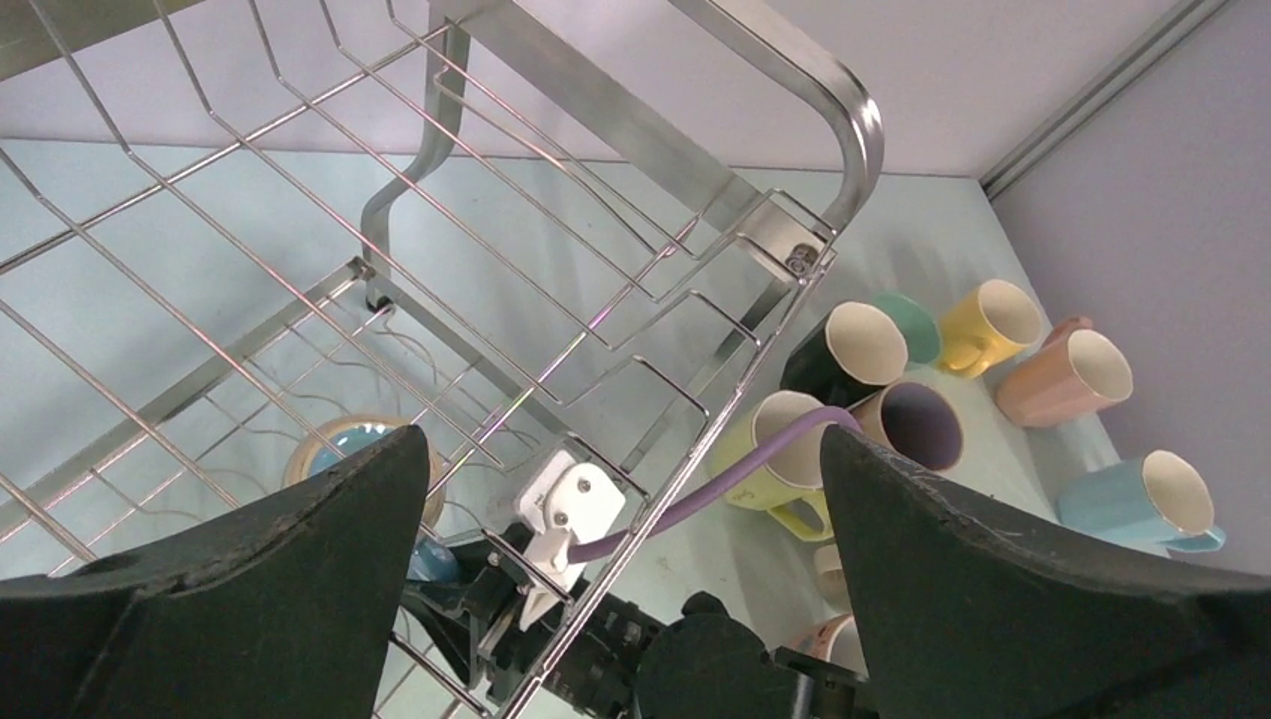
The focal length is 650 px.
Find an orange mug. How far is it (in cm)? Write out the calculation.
Location: (1073, 378)
Endpoints: (1027, 426), (1111, 342)
Span in pixels = √((1111 − 1027)² + (426 − 342)²) = 119 px
Physical span ≈ 11.9 cm
Depth = focal length × physical span ÷ span in pixels = 650 × 11.9 ÷ 119 = 65.0 cm
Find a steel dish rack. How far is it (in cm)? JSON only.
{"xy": [381, 340], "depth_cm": 55.9}
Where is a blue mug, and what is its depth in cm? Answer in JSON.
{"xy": [1141, 502], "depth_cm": 60.6}
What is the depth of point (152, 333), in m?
0.505
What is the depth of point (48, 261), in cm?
50.7
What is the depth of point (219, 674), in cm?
6.8
